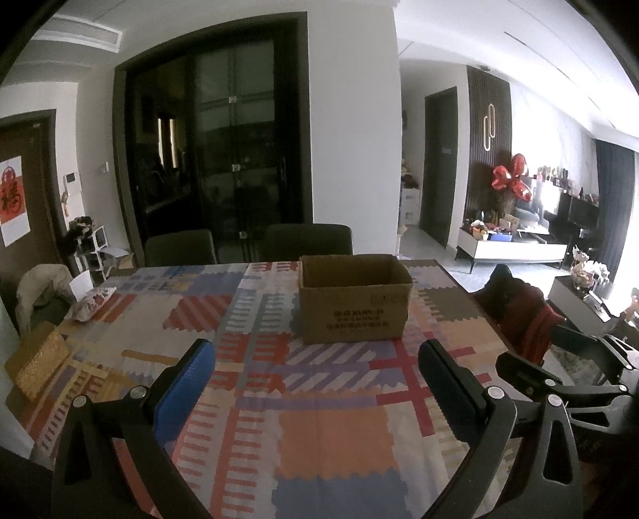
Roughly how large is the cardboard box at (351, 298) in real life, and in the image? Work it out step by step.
Real size ≈ 22.6 cm
Edges: (299, 300), (410, 296)
Size in the image = √((410 − 299)² + (300 − 296)²) = 111 px
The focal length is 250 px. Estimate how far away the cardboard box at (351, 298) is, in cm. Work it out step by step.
Depth = focal length × real size ÷ size in the image = 250 × 22.6 ÷ 111 = 50.9 cm
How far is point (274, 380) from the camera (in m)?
0.450
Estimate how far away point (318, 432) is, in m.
0.346
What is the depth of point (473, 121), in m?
1.866
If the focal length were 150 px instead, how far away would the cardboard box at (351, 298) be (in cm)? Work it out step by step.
Depth = focal length × real size ÷ size in the image = 150 × 22.6 ÷ 111 = 30.5 cm
